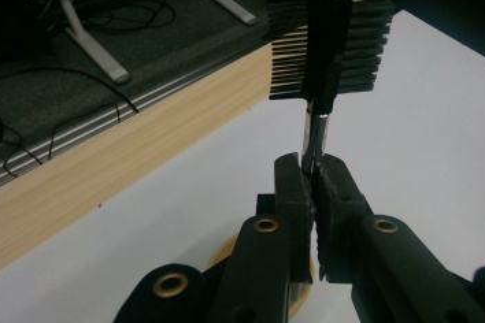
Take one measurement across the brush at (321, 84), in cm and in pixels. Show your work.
Physical span ≈ 2.9 cm
Edges: (271, 84), (371, 84)
Apparent span = 371 - 271 = 100 px
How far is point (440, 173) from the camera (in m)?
0.375
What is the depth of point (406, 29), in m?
0.540
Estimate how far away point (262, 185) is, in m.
0.332
